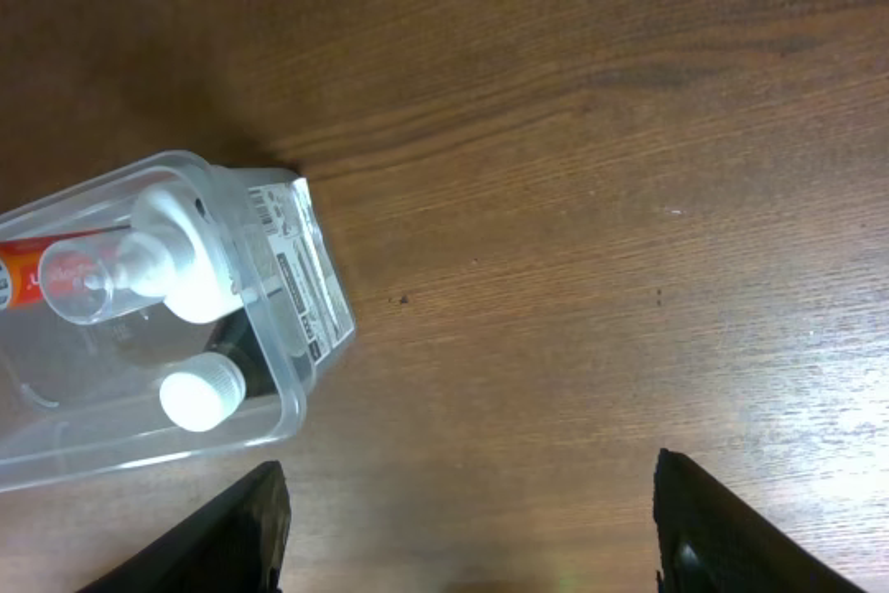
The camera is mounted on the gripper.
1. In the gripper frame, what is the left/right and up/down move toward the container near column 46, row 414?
0.315 metres left and 0.184 metres down
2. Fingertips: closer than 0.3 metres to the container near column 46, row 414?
no
